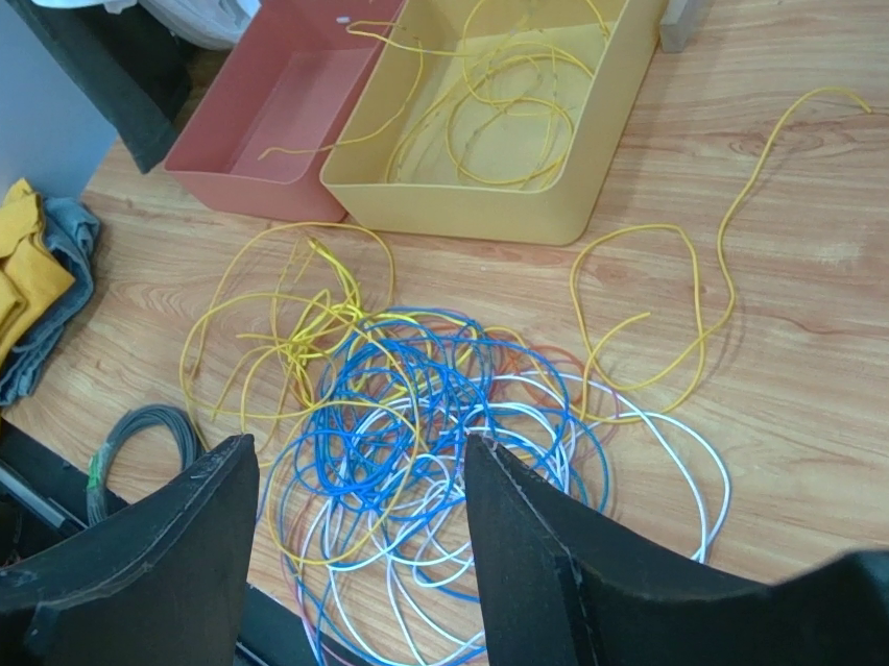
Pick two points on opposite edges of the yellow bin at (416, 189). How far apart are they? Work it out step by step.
Physical size ≈ 19.1 cm
Opposite edges: (358, 101), (624, 124)
Apparent size = √((624 − 358)² + (124 − 101)²) = 267 px
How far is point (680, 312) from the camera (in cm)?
36.7
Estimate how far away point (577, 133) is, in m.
0.381
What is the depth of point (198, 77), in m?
0.766
